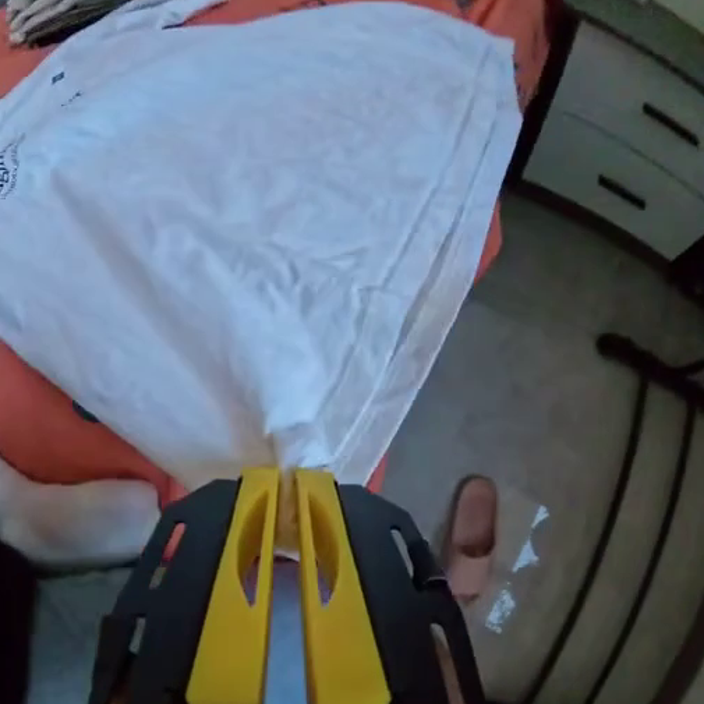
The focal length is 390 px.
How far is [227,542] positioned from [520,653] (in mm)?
897

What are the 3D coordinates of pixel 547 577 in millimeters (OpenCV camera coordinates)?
(435, 434, 694)

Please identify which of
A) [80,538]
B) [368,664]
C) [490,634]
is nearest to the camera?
[368,664]

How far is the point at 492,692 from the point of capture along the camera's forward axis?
611 mm

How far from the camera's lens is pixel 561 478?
29.95 inches

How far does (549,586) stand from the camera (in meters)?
0.69

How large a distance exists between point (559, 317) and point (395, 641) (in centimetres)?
95.3

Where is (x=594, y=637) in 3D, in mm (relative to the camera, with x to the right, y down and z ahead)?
(582, 566, 642)

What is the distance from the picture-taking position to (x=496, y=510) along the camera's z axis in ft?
2.39

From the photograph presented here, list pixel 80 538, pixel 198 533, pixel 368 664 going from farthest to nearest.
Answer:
pixel 80 538, pixel 198 533, pixel 368 664

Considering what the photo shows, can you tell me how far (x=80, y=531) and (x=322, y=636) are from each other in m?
0.27

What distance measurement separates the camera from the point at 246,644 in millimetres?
54

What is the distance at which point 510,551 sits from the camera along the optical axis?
2.317 feet

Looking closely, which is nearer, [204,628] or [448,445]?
[204,628]

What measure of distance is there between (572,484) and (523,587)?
0.24 meters

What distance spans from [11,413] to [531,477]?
2.847ft

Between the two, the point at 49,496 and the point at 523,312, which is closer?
the point at 49,496

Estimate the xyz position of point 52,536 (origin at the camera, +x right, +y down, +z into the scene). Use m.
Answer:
(-0.228, 0.128, 0.218)

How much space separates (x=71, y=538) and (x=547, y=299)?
974 mm

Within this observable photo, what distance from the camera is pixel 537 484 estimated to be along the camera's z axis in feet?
2.47

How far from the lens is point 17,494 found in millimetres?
240

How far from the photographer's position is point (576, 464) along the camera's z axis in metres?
0.77

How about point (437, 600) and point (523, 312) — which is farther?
point (523, 312)
